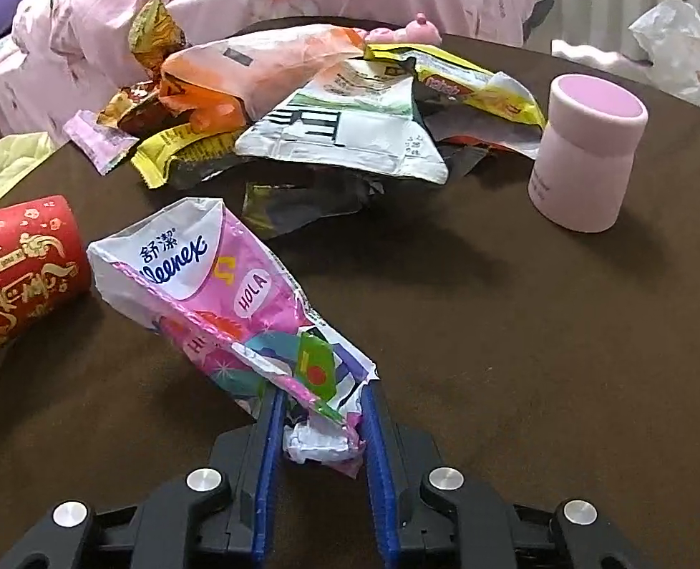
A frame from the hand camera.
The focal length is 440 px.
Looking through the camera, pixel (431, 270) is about 7.6 inches away.
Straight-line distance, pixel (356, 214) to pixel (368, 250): 1.0 inches.
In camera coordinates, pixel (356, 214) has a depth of 8.6 inches.
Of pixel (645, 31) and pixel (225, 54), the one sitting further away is pixel (645, 31).
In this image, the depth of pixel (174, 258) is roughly 5.5 inches.
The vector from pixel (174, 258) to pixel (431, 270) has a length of 4.3 inches.
